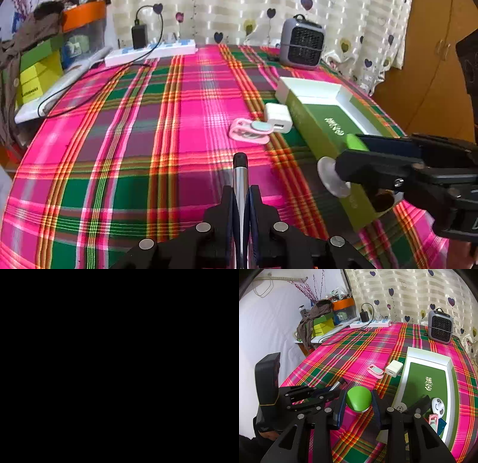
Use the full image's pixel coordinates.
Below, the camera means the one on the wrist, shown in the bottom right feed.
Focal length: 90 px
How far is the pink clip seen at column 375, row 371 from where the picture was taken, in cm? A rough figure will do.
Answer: Roughly 22 cm.
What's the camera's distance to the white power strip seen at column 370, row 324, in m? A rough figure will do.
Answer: Somewhere near 0.48 m.
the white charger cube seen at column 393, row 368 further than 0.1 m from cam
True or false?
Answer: true
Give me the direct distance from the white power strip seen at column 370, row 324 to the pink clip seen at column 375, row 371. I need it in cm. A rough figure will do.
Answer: ~38 cm
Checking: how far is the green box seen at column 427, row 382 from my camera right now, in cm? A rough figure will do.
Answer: Somewhere near 17 cm.
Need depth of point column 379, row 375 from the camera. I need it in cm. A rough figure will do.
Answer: About 23 cm.
